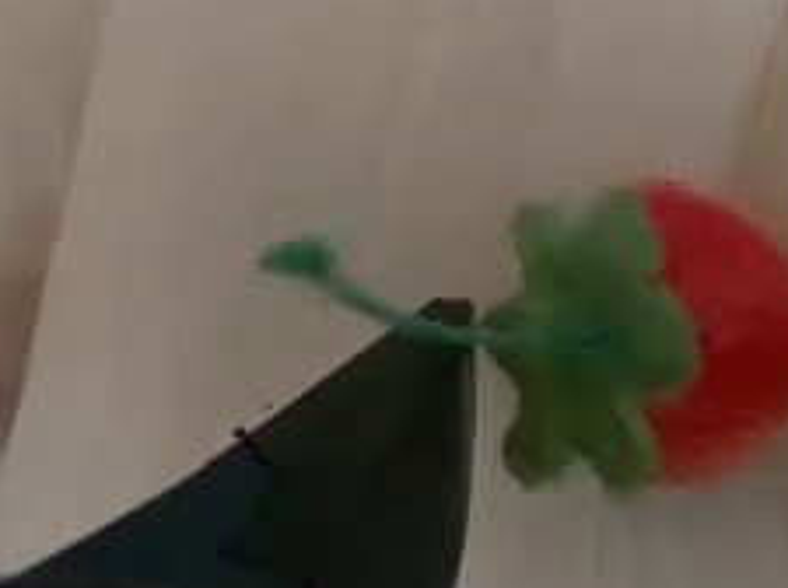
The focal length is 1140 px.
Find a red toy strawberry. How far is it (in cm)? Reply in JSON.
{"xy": [649, 341], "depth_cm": 9.9}
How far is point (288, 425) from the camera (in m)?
0.077
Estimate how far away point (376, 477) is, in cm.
7.0
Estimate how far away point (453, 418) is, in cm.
9.0
